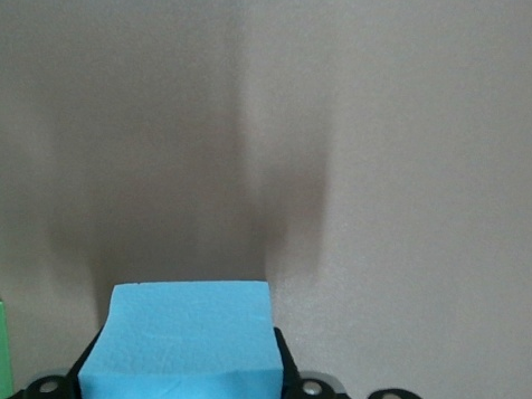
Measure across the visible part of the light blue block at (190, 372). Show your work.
Physical span ≈ 5.4 cm
Opposite edges: (81, 372), (282, 372)
Span in pixels = 282 − 81 = 201 px
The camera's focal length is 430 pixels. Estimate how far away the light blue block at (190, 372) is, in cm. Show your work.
Depth = focal length × physical span ÷ span in pixels = 430 × 5.4 ÷ 201 = 11.6 cm
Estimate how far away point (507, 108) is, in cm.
15.6
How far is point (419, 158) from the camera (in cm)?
16.0
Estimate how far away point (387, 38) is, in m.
0.15
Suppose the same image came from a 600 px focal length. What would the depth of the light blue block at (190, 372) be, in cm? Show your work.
Depth = focal length × physical span ÷ span in pixels = 600 × 5.4 ÷ 201 = 16.1 cm
